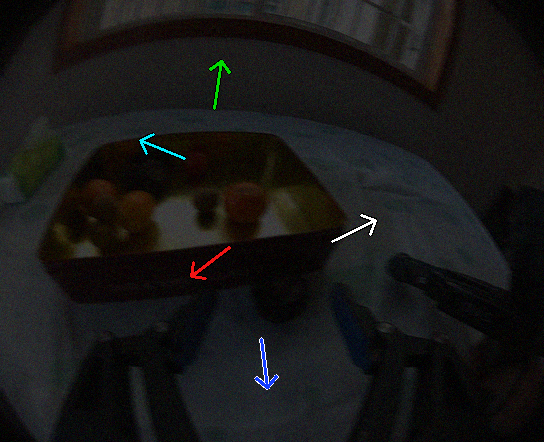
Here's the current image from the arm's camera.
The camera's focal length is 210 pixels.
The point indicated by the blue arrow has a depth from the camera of 104 mm.
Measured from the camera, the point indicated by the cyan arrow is 196 mm away.
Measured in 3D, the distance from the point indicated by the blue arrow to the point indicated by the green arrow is 697 mm.
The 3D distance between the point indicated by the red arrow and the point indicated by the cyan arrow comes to 188 mm.
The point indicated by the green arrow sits 448 mm from the camera.
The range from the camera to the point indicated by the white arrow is 248 mm.
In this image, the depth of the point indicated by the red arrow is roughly 122 mm.
